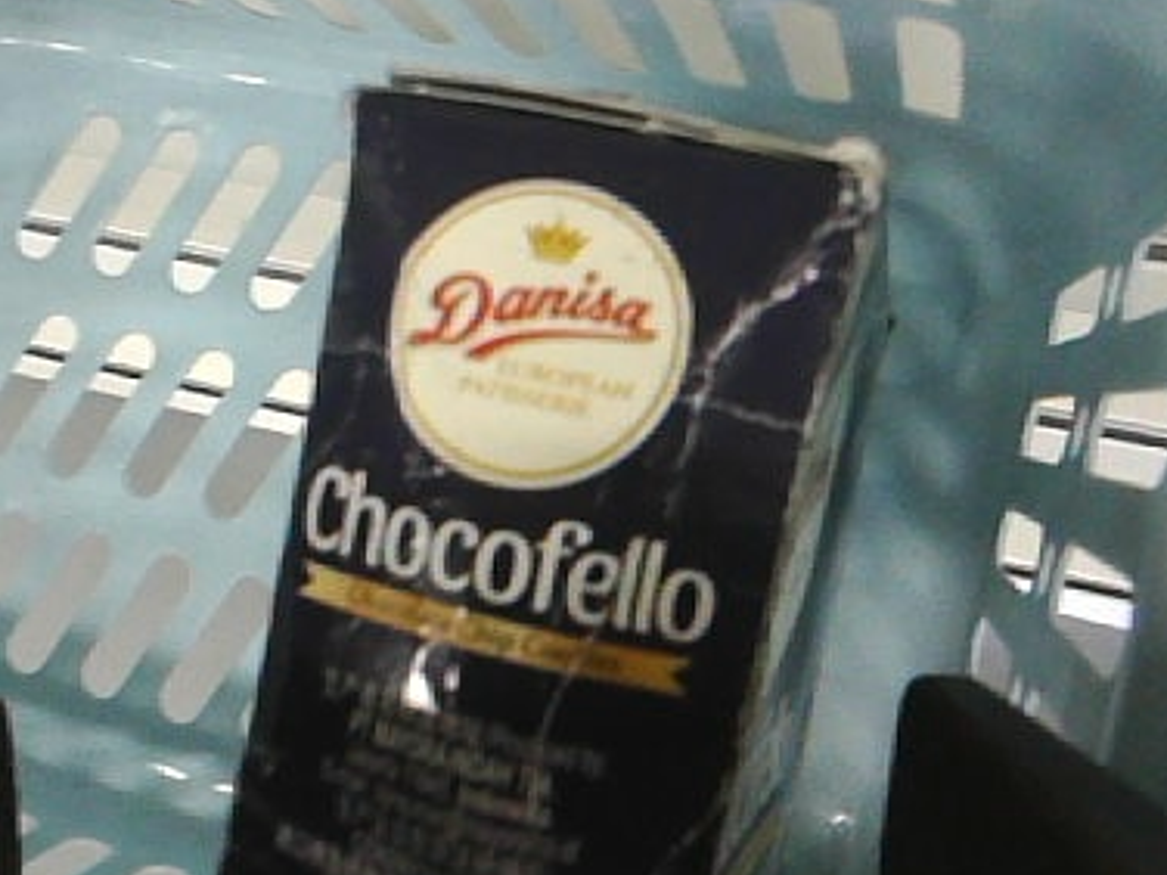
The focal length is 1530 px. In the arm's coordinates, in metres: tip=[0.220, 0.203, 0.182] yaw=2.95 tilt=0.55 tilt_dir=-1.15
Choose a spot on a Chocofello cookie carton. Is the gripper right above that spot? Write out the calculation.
Chocofello cookie carton: pixel (541, 653)
Where the gripper would land: (446, 805)
Offset right in the image ≈ 0.009 m
Offset up in the image ≈ 0.013 m
Image right, in the arm's axes = (cos(yaw), sin(yaw)) = (cos(2.95), sin(2.95)) = (-0.982, 0.190)
Image up, in the arm's axes = (-sin(yaw), cos(yaw)) = (-0.190, -0.982)
Move = offset right · image right + offset up · image up = 0.009 · (-0.982, 0.190) + 0.013 · (-0.190, -0.982) = (-0.011, -0.011) m
New position = tip + move = (0.220, 0.203) + (-0.011, -0.011) = (0.209, 0.192) m
Distance to move = √((-0.011)² + (-0.011)²) = 0.016 m
Lined up (within 0.02 m)? 0.016 < 0.02, so yes
